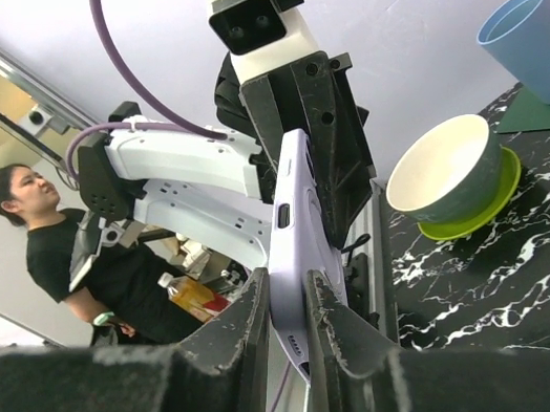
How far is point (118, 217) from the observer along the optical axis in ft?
1.697

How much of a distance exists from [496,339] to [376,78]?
0.476 m

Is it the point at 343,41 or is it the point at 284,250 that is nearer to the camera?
the point at 284,250

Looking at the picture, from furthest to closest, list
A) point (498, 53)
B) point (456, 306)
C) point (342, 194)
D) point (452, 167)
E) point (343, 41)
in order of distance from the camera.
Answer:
1. point (343, 41)
2. point (452, 167)
3. point (498, 53)
4. point (456, 306)
5. point (342, 194)

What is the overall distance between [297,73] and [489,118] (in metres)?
0.482

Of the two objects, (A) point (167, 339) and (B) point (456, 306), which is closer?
(B) point (456, 306)

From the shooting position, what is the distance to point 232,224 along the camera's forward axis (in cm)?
52.5

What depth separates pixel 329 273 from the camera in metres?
0.198

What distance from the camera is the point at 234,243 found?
52.1 cm

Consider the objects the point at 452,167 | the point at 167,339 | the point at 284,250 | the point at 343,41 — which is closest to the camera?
the point at 284,250

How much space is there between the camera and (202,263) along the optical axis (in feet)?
5.069

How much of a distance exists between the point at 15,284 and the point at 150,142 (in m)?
2.023

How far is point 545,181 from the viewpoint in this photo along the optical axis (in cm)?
45.2

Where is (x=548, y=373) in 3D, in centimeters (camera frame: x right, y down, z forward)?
(2.2, 1.3, 3.1)

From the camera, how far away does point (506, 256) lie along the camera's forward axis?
431mm

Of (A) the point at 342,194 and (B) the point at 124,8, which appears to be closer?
(A) the point at 342,194

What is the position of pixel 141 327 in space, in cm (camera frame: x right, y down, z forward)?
(-54.5, 49.8, 168.1)

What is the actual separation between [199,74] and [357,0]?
0.299 m

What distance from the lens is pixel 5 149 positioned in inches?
120.51

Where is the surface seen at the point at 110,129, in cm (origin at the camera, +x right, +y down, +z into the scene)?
(-18.5, -8.6, 47.5)

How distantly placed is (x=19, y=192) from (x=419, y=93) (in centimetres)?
145.0

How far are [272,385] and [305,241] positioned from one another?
54.7 centimetres

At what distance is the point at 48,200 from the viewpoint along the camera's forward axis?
157.9 centimetres
